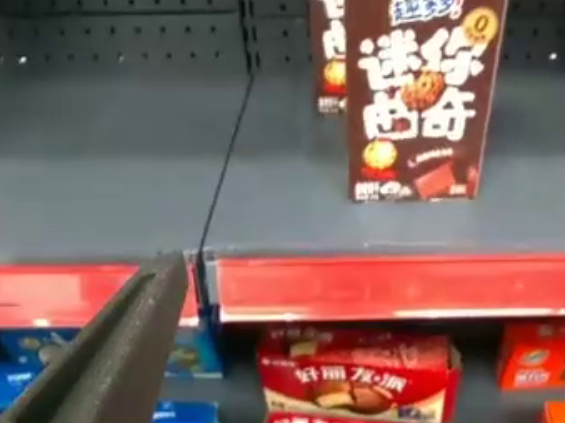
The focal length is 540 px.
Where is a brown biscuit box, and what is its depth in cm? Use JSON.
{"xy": [424, 32], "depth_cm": 31.6}
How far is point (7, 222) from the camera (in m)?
0.372
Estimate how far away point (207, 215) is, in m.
0.376
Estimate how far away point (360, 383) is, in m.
0.689
